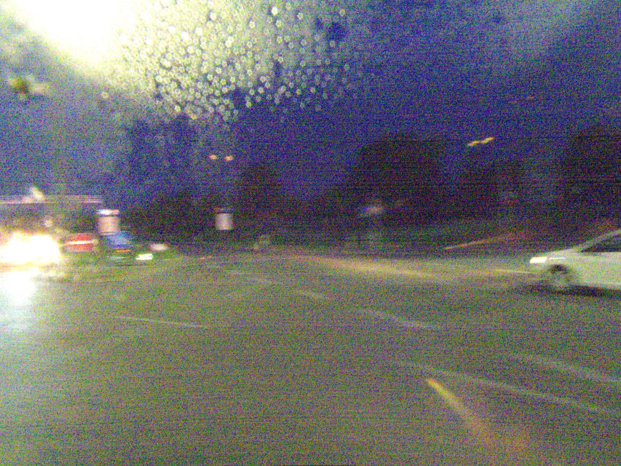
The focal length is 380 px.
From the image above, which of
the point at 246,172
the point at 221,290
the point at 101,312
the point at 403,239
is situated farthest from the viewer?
the point at 246,172

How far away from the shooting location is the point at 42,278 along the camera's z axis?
13263mm

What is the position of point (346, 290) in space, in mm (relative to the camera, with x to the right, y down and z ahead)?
(892, 1369, 9442)

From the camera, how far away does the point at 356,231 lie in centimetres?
3786

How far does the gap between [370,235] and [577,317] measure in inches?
929

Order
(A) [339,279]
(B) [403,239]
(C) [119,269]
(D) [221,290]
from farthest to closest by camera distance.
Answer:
(B) [403,239] → (C) [119,269] → (A) [339,279] → (D) [221,290]

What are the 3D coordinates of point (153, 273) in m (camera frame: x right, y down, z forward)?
(-5.77, 1.45, 13.97)

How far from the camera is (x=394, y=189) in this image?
126ft

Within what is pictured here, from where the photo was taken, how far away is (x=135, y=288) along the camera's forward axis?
34.4 ft

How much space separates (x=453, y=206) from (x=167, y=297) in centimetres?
3408

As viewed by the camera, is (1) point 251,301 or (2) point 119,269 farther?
(2) point 119,269

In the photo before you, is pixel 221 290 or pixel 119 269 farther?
pixel 119 269

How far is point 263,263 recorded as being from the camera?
59.2ft

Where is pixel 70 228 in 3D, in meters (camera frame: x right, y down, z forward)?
(-9.27, -0.15, 14.73)

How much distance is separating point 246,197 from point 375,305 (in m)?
40.2

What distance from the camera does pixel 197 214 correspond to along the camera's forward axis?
7303 cm

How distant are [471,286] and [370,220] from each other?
36177mm

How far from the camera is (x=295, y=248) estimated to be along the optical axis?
28.8m

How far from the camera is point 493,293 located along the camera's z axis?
28.5ft

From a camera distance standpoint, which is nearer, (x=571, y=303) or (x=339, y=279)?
(x=571, y=303)

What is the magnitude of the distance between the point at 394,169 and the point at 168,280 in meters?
32.0

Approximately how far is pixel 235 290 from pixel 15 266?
15.0 m

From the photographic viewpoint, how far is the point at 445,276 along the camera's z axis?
1189cm
